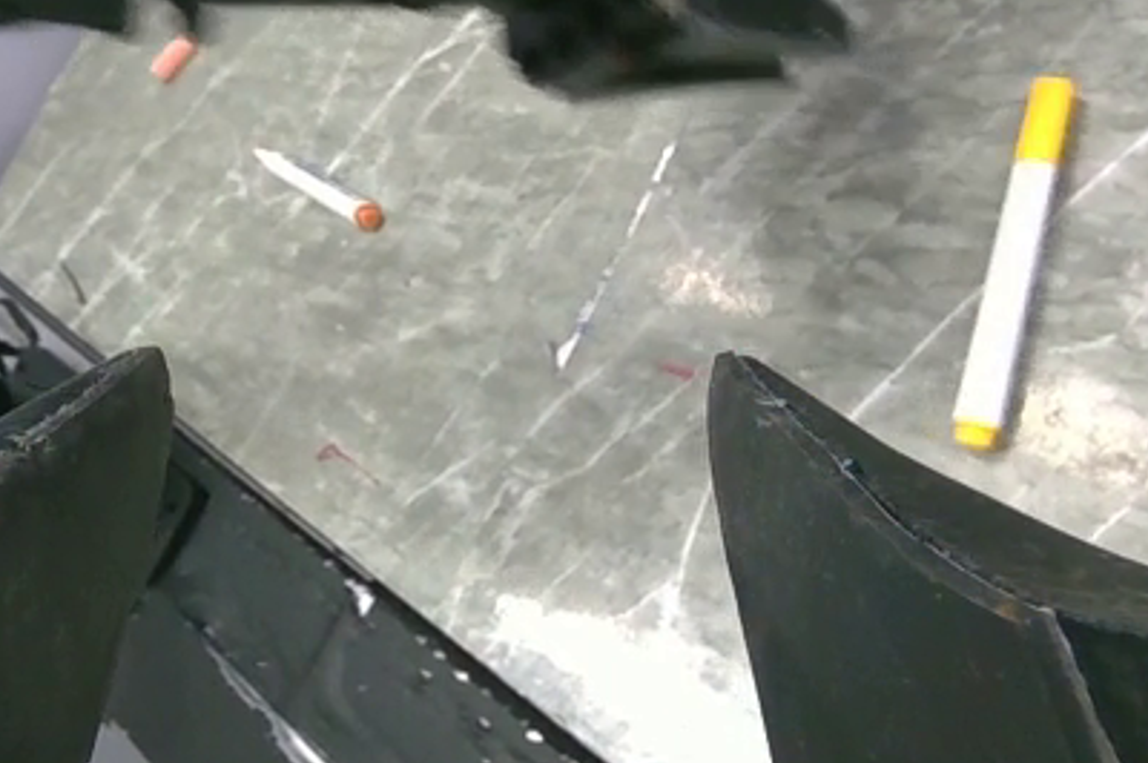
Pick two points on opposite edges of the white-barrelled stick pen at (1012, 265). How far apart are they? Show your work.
Real size ≈ 12.1 cm
Opposite edges: (973, 449), (1053, 79)
Size in the image = √((1053 - 973)² + (449 - 79)²) = 379 px
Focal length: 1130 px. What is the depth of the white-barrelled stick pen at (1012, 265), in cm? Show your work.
Depth = focal length × real size / size in the image = 1130 × 12.1 / 379 = 36.1 cm
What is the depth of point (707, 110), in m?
0.452
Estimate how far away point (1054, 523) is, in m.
0.325
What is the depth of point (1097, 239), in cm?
34.6
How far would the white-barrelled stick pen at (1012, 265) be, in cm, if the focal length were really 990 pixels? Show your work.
Depth = focal length × real size / size in the image = 990 × 12.1 / 379 = 31.6 cm
